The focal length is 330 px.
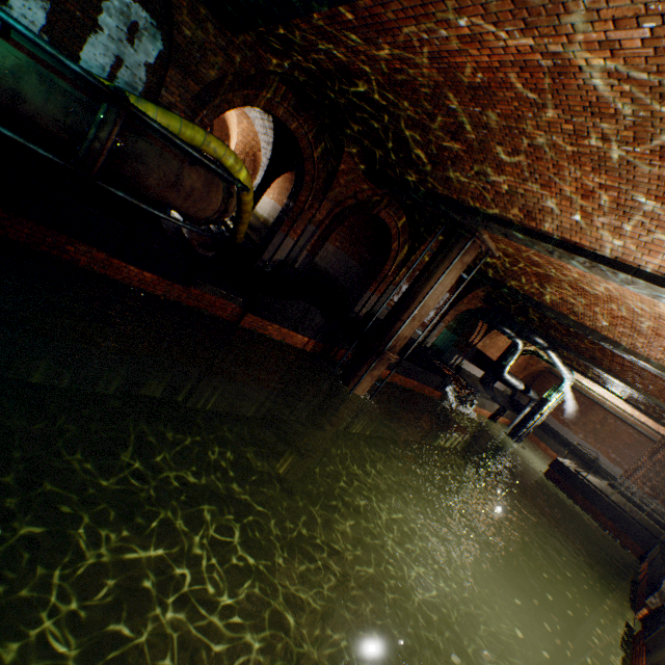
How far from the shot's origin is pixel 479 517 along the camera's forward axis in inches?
729

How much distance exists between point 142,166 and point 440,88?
4394mm

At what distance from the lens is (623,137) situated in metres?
3.49

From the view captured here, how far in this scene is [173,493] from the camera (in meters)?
8.30

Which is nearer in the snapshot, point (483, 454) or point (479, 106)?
point (479, 106)

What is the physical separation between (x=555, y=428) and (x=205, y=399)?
1228 inches

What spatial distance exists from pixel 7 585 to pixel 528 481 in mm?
32213

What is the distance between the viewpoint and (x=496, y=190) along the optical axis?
6.00 m

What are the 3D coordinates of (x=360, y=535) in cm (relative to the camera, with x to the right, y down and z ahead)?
(95, 702, 1149)

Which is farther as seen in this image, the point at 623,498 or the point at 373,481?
the point at 623,498

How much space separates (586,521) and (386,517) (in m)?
11.9

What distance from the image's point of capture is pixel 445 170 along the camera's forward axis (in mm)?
6750

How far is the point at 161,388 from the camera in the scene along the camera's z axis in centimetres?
947

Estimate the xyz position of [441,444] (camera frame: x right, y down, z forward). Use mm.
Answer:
(7241, 7448, 22172)

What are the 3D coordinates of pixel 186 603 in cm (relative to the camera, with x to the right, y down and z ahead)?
(-298, 552, 678)

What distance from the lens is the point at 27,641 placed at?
5.00 m

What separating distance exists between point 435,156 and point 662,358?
7.15 m

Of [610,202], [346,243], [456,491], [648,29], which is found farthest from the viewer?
[456,491]

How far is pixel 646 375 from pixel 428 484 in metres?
11.1

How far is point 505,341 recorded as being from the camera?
2366 centimetres

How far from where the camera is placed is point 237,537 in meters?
8.50

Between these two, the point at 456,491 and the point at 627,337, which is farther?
the point at 456,491

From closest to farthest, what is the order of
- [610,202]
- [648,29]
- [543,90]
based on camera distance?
[648,29]
[543,90]
[610,202]
